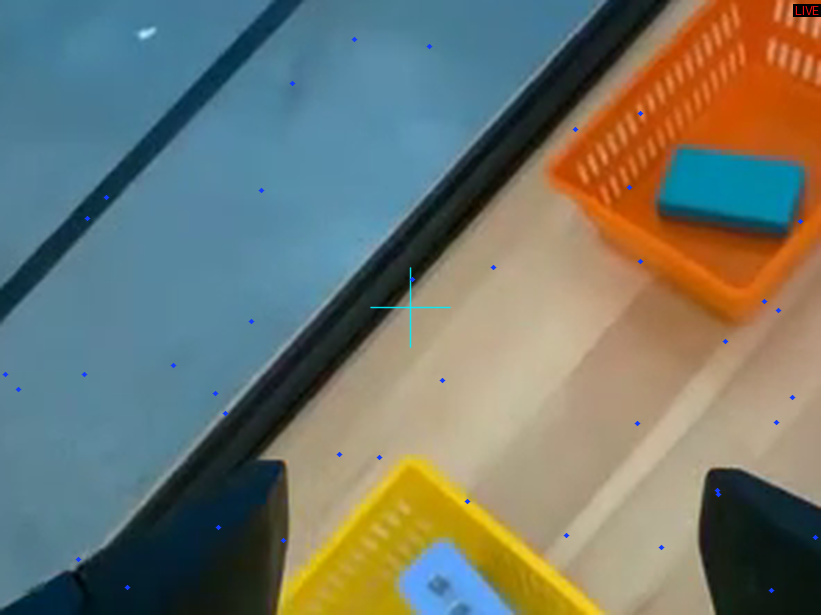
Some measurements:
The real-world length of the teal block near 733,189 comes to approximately 6.3 cm.
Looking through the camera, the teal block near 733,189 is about 41.7 cm away.
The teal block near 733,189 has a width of 3.5 cm.
